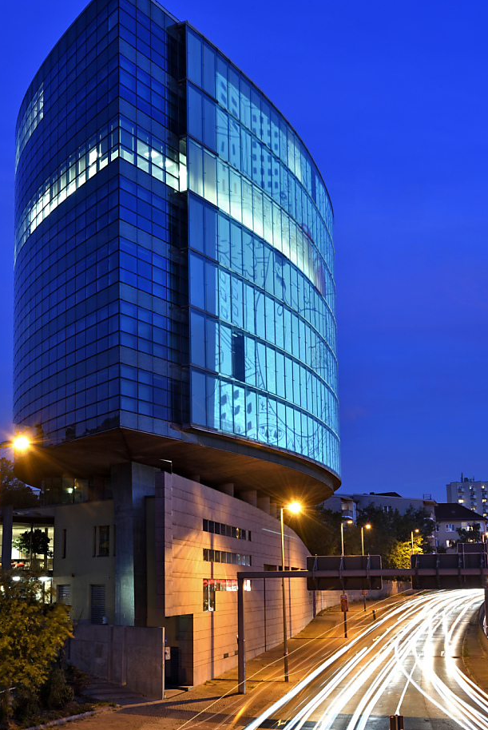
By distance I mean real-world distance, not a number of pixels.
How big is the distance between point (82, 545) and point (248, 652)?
15921mm

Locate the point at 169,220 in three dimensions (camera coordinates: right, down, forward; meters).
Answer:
(-5.03, -9.76, 51.70)

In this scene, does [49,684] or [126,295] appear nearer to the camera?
[49,684]

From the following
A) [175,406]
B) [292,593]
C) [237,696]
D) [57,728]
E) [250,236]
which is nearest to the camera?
[57,728]

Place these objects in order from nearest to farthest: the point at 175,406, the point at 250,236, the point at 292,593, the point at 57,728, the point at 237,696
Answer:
the point at 57,728 → the point at 237,696 → the point at 175,406 → the point at 250,236 → the point at 292,593

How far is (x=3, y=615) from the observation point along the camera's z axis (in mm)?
31436

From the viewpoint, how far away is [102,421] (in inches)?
1855

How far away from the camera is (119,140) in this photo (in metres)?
48.7

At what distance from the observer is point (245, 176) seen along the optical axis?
6033 cm

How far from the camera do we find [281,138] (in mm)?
68786

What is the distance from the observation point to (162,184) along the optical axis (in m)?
51.4

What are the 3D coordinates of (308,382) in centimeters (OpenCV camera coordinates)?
(596, 158, 7051)

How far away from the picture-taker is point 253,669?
177 feet

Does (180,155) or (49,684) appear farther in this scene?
(180,155)

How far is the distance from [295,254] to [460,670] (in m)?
36.8

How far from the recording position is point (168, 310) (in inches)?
1993

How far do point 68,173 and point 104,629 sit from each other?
103 ft

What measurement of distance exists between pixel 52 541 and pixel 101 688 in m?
25.7

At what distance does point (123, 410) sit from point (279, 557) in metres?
36.0

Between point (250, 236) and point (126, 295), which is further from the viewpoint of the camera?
point (250, 236)

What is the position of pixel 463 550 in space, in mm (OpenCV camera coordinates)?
(13376, 11310, 46734)

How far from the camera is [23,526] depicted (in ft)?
217

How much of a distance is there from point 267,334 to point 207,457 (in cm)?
1198
